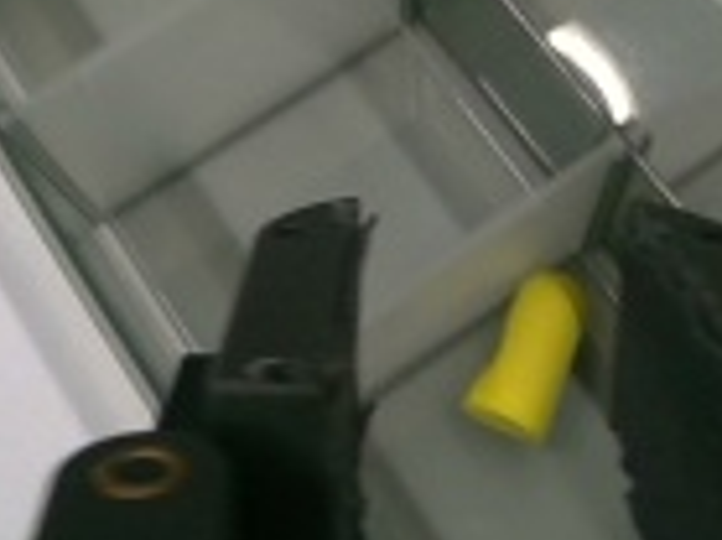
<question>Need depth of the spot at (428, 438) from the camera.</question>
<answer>Approx. 17.0 cm</answer>
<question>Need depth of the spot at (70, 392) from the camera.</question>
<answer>Approx. 17.7 cm</answer>
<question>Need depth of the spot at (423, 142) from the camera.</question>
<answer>Approx. 18.3 cm</answer>
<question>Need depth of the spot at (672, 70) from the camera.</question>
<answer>Approx. 18.2 cm</answer>
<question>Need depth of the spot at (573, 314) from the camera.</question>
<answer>Approx. 16.5 cm</answer>
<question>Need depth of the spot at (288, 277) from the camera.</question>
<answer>Approx. 9.3 cm</answer>
